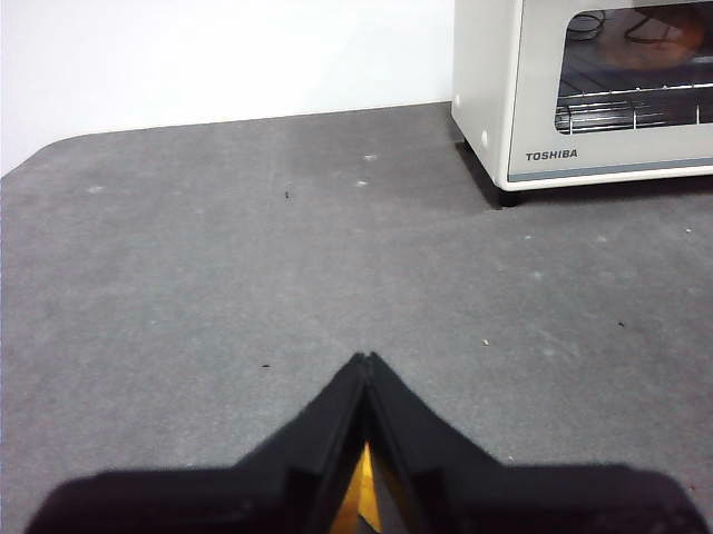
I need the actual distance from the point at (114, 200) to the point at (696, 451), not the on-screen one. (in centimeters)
about 53.2 centimeters
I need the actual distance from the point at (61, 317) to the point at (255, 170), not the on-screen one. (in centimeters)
about 27.2 centimeters
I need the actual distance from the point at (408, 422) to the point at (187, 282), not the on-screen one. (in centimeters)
about 33.0 centimeters
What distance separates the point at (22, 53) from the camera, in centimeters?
about 67.5 centimeters
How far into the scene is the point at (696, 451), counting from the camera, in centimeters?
about 23.6 centimeters
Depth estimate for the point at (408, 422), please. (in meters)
about 0.092 meters
